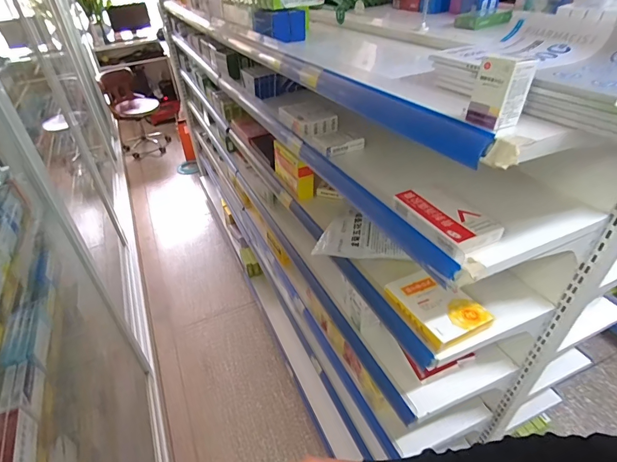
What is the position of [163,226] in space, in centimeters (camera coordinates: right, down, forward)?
(-110.6, -3.2, 269.0)

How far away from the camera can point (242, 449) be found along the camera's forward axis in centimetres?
137.4

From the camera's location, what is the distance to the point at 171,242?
2474 millimetres

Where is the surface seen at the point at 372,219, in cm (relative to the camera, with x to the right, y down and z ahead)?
(10.9, -2.1, 64.4)

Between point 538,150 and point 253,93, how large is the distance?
2.857 feet

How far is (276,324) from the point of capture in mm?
1650

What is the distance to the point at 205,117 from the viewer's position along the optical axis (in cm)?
216.6

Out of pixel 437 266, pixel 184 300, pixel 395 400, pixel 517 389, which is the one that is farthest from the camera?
pixel 184 300

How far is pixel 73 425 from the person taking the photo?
41.30 inches

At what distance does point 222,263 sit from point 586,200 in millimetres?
1915

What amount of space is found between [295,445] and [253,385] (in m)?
0.31

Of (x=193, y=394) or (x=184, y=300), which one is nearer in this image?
(x=193, y=394)

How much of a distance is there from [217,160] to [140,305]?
908 mm

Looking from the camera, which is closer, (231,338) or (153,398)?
(153,398)

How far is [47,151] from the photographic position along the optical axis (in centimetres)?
181.8

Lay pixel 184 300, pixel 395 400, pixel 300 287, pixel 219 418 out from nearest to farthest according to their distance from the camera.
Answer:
pixel 395 400 < pixel 300 287 < pixel 219 418 < pixel 184 300

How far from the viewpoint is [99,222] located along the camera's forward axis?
2.53 metres

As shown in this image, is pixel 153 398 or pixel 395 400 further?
pixel 153 398

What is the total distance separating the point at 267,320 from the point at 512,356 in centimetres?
111.3

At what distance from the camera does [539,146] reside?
407mm

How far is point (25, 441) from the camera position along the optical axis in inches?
25.06

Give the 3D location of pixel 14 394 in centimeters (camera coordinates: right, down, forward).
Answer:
(-59.2, 32.9, 69.1)

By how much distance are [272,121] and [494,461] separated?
85.1 centimetres
